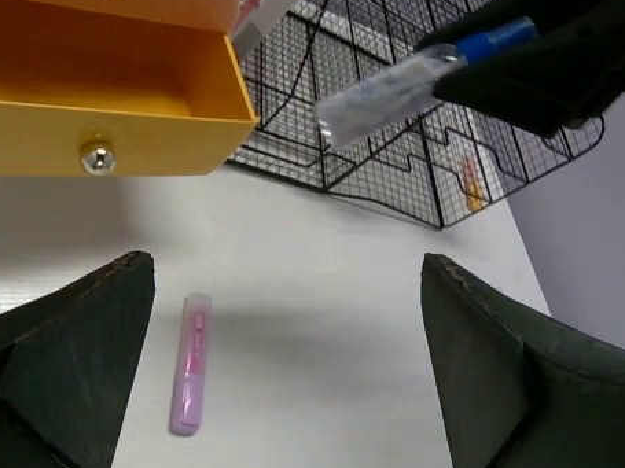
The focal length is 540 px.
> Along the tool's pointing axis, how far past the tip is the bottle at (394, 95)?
Approximately 16.4cm.
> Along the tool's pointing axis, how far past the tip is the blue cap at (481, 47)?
Approximately 18.3cm.
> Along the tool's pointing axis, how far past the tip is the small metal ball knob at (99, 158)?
Approximately 15.6cm.
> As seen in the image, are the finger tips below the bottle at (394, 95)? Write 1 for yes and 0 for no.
1.
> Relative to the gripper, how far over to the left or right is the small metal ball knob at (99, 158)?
Left: 12.6cm.
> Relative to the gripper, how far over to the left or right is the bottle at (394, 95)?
Right: 5.6cm.
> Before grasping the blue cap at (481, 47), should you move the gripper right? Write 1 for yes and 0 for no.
1
